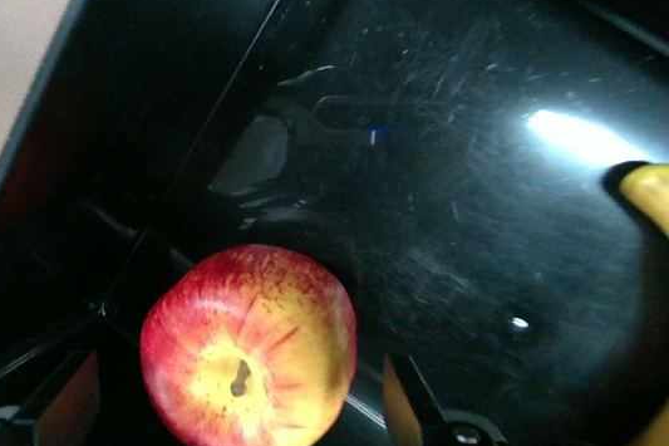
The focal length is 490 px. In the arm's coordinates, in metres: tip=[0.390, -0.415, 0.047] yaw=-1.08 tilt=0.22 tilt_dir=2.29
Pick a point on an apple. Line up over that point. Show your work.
Apple: pixel (249, 348)
Where the gripper would land: (240, 381)
Error right in the image: about 0.009 m
Error up in the image: about 0.020 m
Image right, in the arm's axes = (cos(yaw), sin(yaw)) = (cos(-1.08), sin(-1.08)) = (0.471, -0.882)
Image up, in the arm's axes = (-sin(yaw), cos(yaw)) = (0.882, 0.471)
Move = error right * image right + error up * image up = 0.009 * (0.471, -0.882) + 0.020 * (0.882, 0.471) = (0.022, 0.001) m
New position = tip + move = (0.390, -0.415) + (0.022, 0.001) = (0.412, -0.414) m
Distance to move = sqrt(0.022^2 + 0.001^2) = 0.022 m
Lined up before the move (within 0.02 m)? 0.022 >= 0.02, so no
